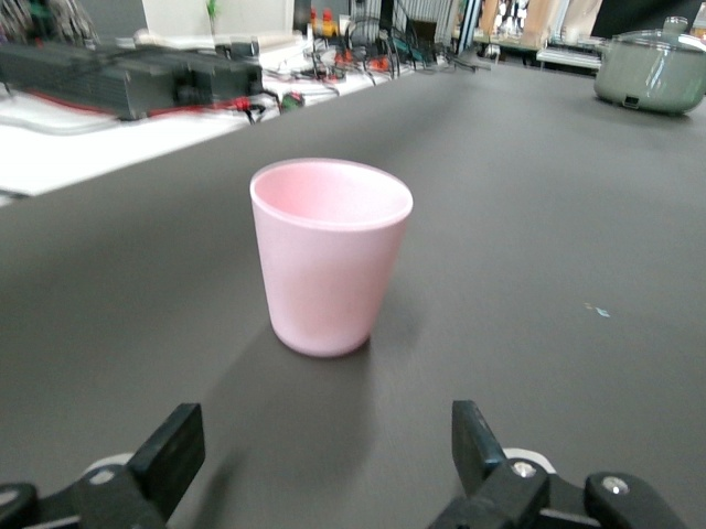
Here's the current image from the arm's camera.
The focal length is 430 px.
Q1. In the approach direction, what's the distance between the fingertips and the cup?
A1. 0.7 inches.

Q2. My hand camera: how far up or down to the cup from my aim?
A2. Up: 2.6 inches.

